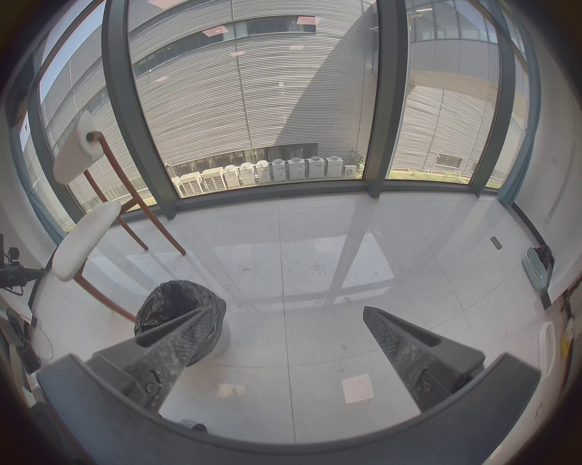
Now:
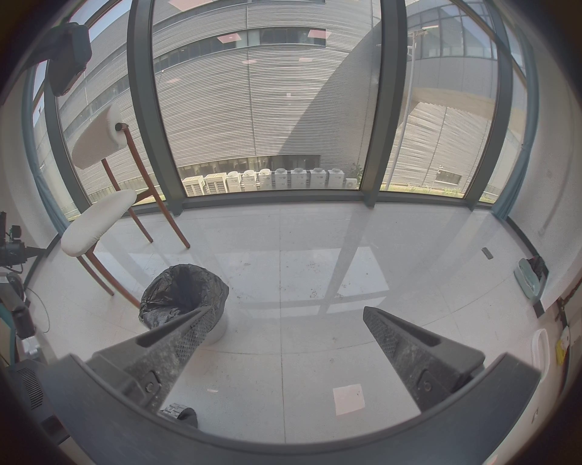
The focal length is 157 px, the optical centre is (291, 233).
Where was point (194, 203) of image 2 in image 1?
[188, 205]
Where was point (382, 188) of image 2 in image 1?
[386, 177]
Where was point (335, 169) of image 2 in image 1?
[333, 157]
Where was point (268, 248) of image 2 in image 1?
[268, 250]
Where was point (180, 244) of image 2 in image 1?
[175, 251]
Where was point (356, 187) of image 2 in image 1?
[358, 176]
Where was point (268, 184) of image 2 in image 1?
[266, 176]
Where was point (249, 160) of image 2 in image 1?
[245, 152]
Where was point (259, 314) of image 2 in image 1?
[262, 323]
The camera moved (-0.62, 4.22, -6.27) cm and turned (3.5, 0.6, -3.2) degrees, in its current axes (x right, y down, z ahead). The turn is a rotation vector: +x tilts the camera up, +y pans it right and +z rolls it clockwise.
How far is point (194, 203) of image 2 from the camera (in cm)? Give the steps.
In image 1: (188, 205)
Lens distortion: too large to triangulate
Depth by eye: about 109.3 cm
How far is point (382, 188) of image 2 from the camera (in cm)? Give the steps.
In image 1: (386, 177)
Lens distortion: too large to triangulate
Depth by eye: about 115.4 cm
